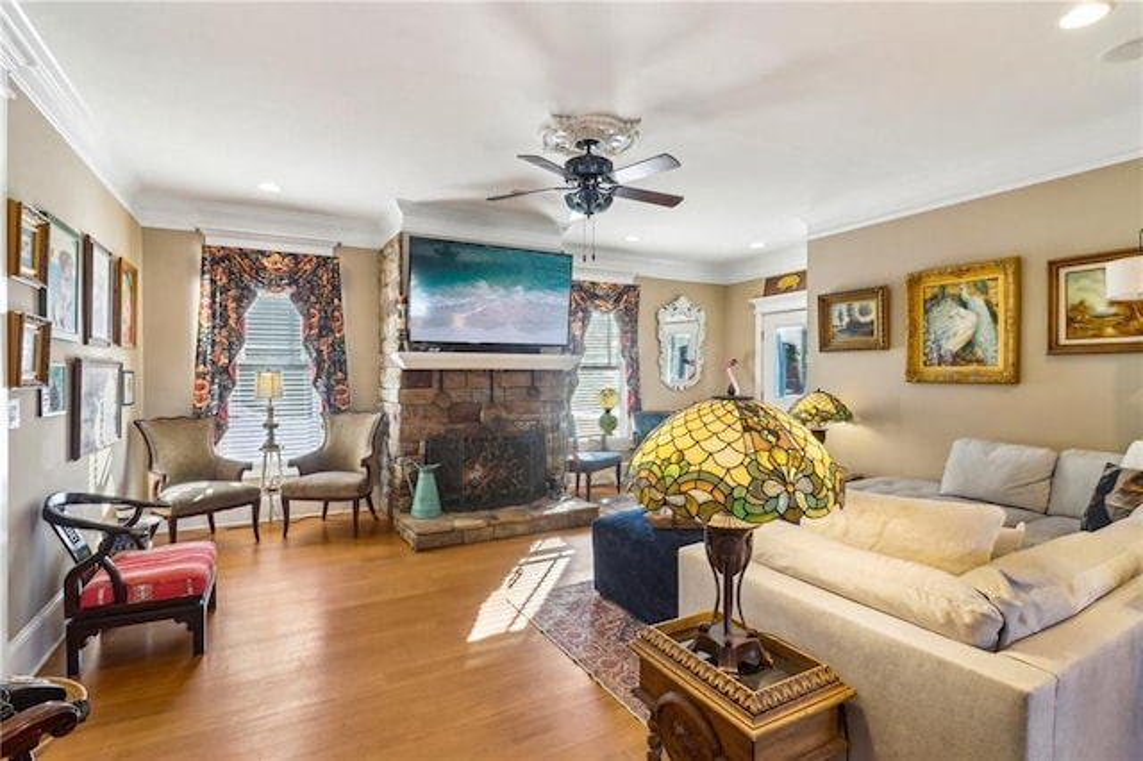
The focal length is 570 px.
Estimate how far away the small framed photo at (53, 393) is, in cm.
285.2
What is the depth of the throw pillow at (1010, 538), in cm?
173.6
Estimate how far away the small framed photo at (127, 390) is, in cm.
430.1
